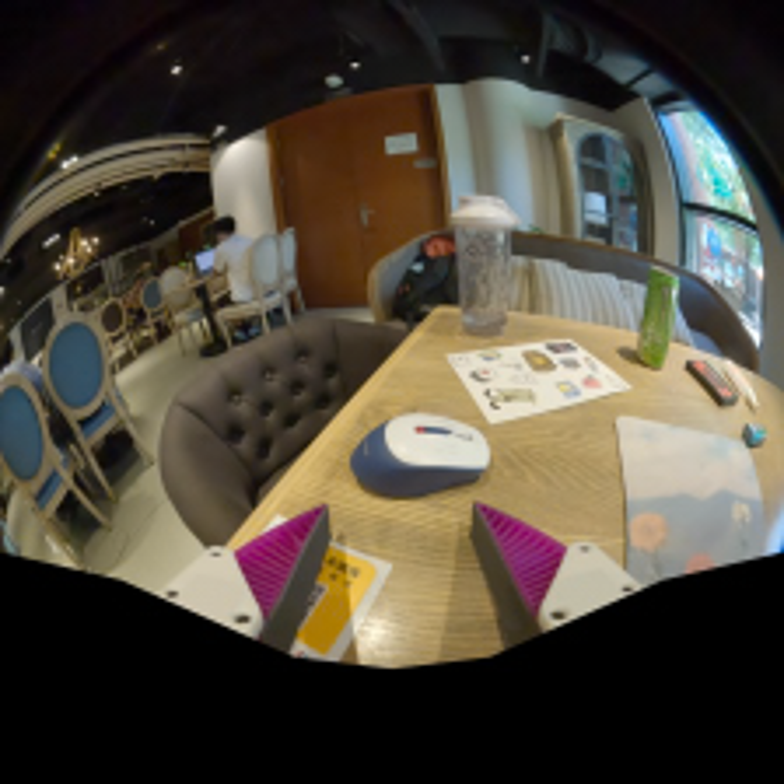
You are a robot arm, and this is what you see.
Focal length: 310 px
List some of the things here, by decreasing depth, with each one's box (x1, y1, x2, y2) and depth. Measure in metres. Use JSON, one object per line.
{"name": "blue upholstered chair", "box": [140, 276, 172, 343], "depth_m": 3.062}
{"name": "blue upholstered chair", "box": [280, 228, 304, 312], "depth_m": 2.710}
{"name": "blue upholstered chair", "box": [217, 234, 290, 346], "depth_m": 2.241}
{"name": "black backpack", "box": [392, 252, 458, 329], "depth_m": 1.204}
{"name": "striped cushion", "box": [508, 256, 532, 312], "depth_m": 1.163}
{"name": "striped cushion", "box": [532, 259, 634, 329], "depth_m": 1.016}
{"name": "brown tufted armchair", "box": [161, 315, 406, 546], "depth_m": 0.546}
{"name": "clear plastic cup", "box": [452, 196, 518, 336], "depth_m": 0.365}
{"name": "white sticker sheet", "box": [448, 340, 630, 424], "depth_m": 0.345}
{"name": "blue and white computer mouse", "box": [350, 413, 490, 497], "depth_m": 0.224}
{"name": "yellow and white card", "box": [290, 542, 392, 662], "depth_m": 0.166}

